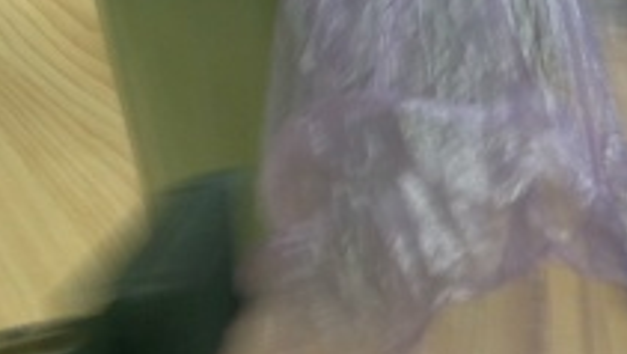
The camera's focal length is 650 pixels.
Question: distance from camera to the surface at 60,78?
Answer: 14.1 inches.

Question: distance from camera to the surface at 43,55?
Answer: 14.7 inches.

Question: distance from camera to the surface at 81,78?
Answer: 14.2 inches.

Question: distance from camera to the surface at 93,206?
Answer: 11.7 inches.

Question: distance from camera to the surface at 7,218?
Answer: 11.4 inches.

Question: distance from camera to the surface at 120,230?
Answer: 11.4 inches.

